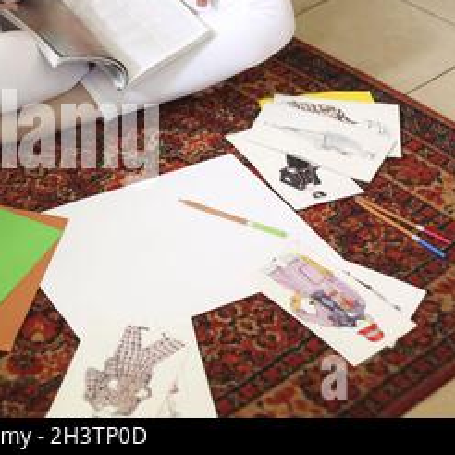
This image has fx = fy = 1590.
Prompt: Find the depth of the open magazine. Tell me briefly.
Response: The depth of the open magazine is 2.57 metres.

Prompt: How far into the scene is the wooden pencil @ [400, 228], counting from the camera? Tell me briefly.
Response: From the lens, the wooden pencil @ [400, 228] is about 2.43 metres away.

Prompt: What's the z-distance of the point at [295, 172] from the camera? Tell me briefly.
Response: The point at [295, 172] lies at roughly 2.52 metres from the camera.

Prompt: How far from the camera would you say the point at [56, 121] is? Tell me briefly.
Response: The range from the camera to the point at [56, 121] is 2.59 metres.

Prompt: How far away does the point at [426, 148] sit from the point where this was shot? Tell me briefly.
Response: The point at [426, 148] sits 2.58 metres from the camera.

